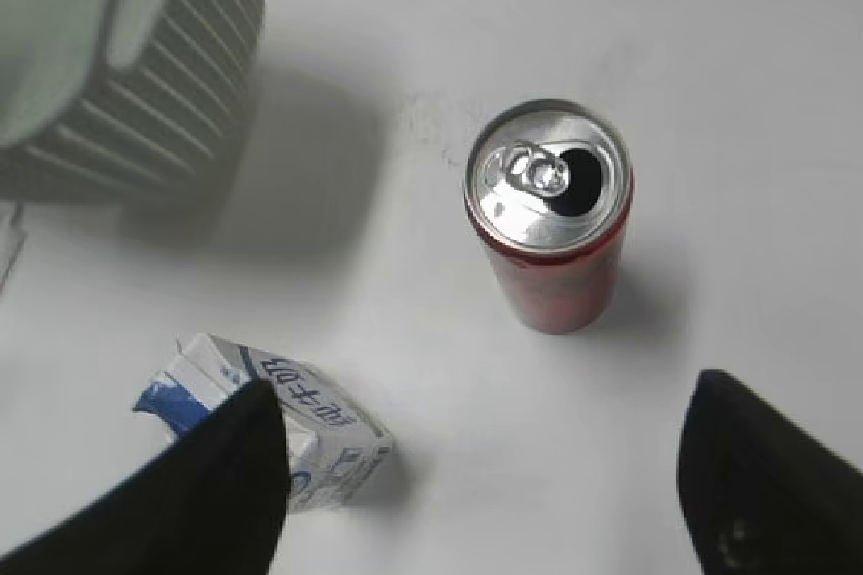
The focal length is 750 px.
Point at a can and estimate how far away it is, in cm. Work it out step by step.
Position in the image: (553, 217)
Endpoints: (464, 196), (623, 232)
Size in pixels = √((623 - 464)² + (232 - 196)²) = 163 px
True size ≈ 5.2 cm
Distance = focal length × true size / size in pixels = 750 × 5.2 / 163 = 23.9 cm
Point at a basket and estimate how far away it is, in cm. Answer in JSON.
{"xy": [124, 51], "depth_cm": 28.2}
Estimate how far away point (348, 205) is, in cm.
39.6
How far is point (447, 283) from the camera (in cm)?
37.9
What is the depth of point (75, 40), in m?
0.43
